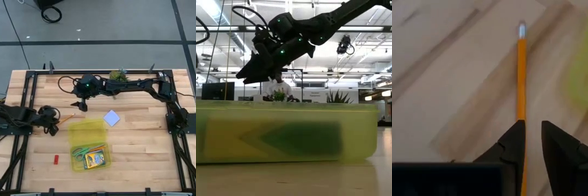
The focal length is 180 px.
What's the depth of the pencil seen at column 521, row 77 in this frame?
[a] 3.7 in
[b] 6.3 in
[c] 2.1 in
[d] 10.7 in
b
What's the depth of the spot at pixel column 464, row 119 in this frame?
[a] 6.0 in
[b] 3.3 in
a
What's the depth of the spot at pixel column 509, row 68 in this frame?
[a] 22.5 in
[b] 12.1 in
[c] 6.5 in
c
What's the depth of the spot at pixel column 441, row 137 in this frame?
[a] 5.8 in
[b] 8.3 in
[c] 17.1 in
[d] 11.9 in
a
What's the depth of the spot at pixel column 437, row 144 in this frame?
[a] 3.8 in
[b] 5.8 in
b
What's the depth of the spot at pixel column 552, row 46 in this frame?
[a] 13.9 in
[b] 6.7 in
b
